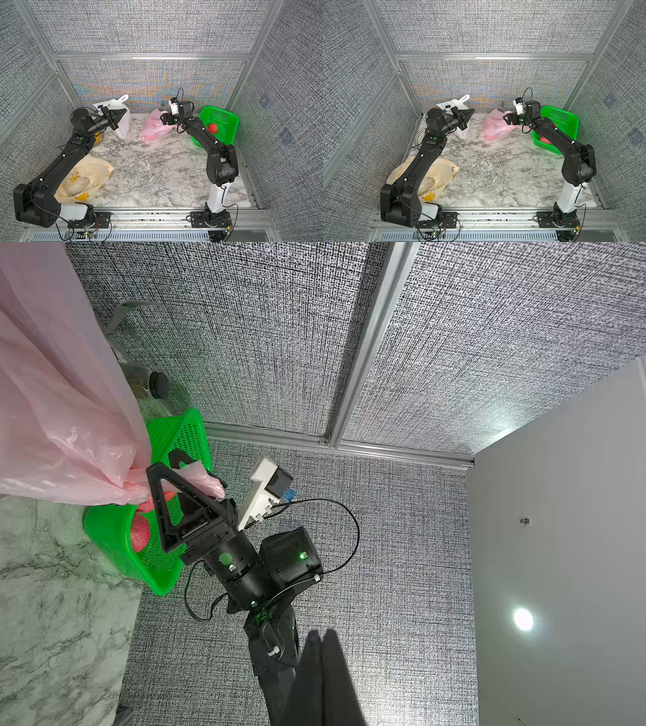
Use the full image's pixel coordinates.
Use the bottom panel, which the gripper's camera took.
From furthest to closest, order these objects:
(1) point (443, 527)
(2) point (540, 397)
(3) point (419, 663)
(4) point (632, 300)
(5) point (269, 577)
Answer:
(1) point (443, 527), (3) point (419, 663), (2) point (540, 397), (4) point (632, 300), (5) point (269, 577)

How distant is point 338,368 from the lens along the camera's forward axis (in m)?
0.580

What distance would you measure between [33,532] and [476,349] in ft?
2.494

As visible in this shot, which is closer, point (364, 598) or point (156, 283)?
point (156, 283)

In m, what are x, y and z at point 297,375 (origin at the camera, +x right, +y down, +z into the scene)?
(-0.058, -0.225, 0.605)

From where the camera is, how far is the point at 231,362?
58.2 centimetres

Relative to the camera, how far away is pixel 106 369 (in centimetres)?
24.9

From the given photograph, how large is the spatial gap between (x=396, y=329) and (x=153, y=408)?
553mm

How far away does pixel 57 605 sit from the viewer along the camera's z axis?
1.356 feet

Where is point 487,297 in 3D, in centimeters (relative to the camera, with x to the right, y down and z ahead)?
(24.8, -26.4, 42.0)

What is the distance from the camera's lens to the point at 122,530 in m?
0.420

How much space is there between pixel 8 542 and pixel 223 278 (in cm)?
44.7

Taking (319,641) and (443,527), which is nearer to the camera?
(319,641)

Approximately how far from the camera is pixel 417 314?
451 mm

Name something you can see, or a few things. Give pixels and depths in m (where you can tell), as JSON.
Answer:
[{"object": "green basket", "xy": [118, 543], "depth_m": 0.430}, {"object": "pink film", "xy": [196, 480]}]

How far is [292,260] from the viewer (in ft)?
1.270

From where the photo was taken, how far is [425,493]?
35.30 inches

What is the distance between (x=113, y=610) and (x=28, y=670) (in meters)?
0.178
